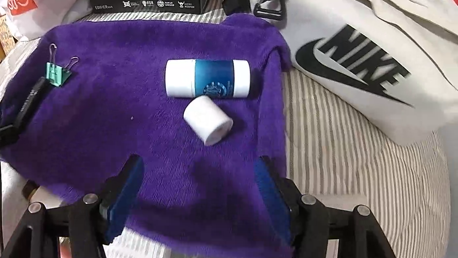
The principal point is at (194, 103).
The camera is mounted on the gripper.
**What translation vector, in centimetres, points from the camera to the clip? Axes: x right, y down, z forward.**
-18.5, -4.0, 21.4

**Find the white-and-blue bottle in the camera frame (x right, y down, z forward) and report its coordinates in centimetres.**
0.8, -2.4, 17.5

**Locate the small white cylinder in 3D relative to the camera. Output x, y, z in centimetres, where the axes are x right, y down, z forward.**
0.7, 1.4, 15.5

